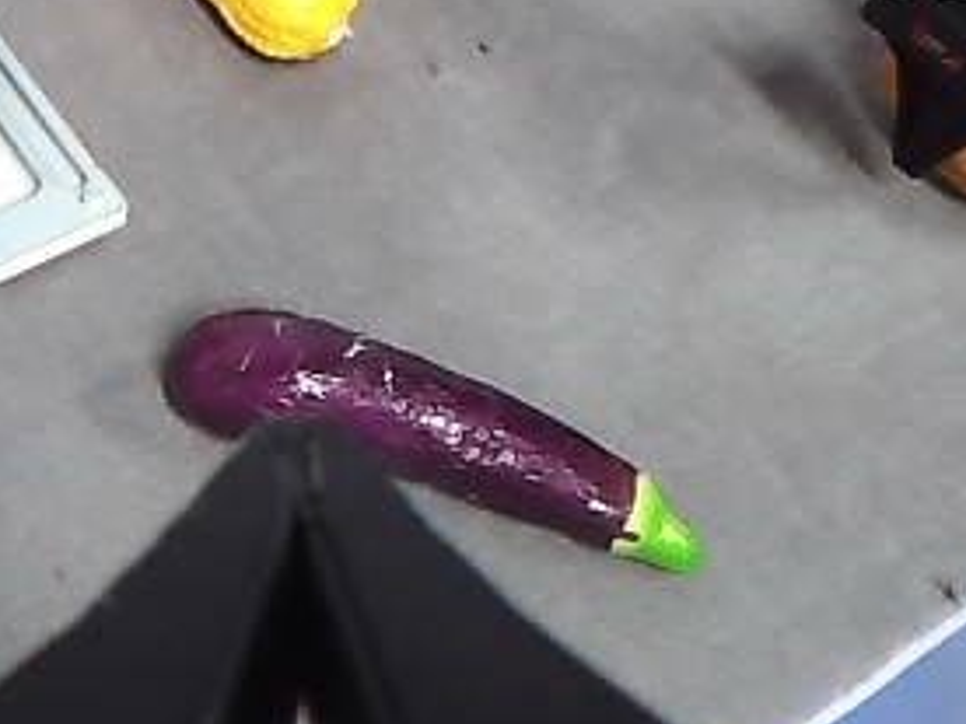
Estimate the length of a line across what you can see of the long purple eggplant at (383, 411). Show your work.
Real size: about 15.7 cm
Edge pixels: (171, 347), (664, 496)
Size in the image = sqrt((664 - 171)^2 + (496 - 347)^2) = 515 px
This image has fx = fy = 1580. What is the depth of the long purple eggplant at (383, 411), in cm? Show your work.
Distance = focal length * real size / size in the image = 1580 * 15.7 / 515 = 48.2 cm
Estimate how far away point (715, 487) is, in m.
0.516
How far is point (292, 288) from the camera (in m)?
0.536
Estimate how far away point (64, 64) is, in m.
0.577
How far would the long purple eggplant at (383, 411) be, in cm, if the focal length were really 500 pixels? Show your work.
Distance = focal length * real size / size in the image = 500 * 15.7 / 515 = 15.2 cm
